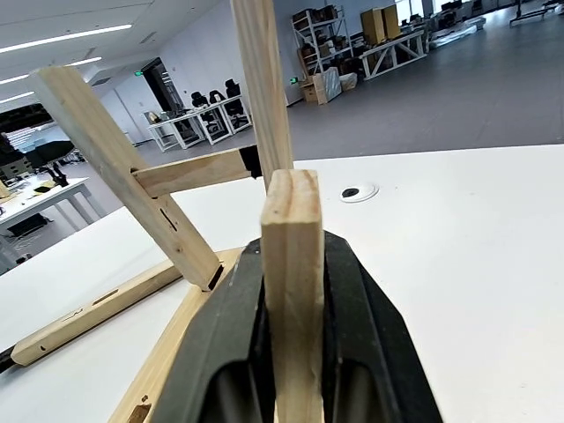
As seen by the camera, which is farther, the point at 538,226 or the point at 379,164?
the point at 379,164

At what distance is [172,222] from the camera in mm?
255

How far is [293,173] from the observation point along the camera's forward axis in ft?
0.27

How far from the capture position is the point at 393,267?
0.25m

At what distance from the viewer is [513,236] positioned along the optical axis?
23.4 centimetres

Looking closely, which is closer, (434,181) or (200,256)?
(200,256)

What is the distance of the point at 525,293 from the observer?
190 millimetres

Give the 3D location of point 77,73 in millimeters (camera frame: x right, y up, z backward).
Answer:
(-180, 126, -223)

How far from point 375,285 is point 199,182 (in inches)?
7.89

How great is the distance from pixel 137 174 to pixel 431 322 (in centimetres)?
26.7

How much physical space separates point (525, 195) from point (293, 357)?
317 millimetres

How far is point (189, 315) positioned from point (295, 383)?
0.21 metres

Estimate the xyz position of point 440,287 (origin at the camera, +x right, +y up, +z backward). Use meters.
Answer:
(0.120, -0.052, -0.218)

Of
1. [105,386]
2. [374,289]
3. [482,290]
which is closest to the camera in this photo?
[374,289]

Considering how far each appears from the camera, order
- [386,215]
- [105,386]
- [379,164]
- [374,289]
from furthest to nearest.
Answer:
[379,164] → [386,215] → [105,386] → [374,289]

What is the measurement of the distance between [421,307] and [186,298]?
222 millimetres

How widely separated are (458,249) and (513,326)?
8.1 cm

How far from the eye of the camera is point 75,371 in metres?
0.28

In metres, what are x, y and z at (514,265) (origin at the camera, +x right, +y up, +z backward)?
(0.175, -0.033, -0.211)

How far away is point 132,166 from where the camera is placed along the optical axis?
24.0 cm

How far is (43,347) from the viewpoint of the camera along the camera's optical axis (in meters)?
0.31

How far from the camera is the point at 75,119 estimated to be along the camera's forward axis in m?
0.21

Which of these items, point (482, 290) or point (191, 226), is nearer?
point (482, 290)
